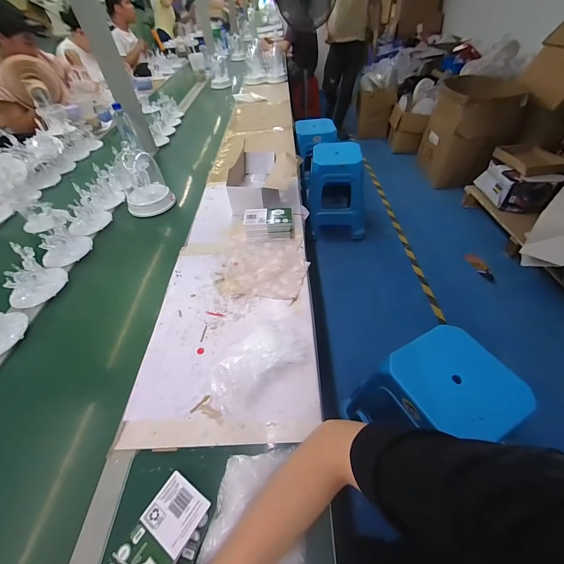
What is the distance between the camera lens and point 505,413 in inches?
26.82

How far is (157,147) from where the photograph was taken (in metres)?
1.258

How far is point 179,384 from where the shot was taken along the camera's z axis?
49.6cm

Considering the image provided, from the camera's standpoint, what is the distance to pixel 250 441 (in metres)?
0.426

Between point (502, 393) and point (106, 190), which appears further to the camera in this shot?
point (106, 190)

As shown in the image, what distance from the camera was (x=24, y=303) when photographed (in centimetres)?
64.6

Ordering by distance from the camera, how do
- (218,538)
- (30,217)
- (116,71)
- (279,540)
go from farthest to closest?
(116,71) > (30,217) > (218,538) > (279,540)

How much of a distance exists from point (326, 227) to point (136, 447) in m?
1.839

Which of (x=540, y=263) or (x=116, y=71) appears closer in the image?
(x=116, y=71)

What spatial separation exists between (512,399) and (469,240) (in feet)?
5.387

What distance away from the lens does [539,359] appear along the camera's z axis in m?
1.508

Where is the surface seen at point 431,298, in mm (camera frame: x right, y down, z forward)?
(830, 89, 1503)

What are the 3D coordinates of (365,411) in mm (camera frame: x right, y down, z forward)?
(293, 451, 948)

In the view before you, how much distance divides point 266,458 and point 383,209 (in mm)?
2074

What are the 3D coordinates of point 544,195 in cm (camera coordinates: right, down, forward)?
(156.7, -51.3, 161.8)

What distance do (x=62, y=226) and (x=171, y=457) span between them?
0.674 metres

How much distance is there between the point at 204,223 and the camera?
835 millimetres

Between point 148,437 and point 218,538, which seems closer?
point 218,538

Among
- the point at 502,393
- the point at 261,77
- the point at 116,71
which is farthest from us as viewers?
the point at 261,77

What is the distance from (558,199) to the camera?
4.382ft

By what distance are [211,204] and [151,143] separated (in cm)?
60.7

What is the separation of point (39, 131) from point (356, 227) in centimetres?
166.5

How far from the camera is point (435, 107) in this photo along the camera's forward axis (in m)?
2.209
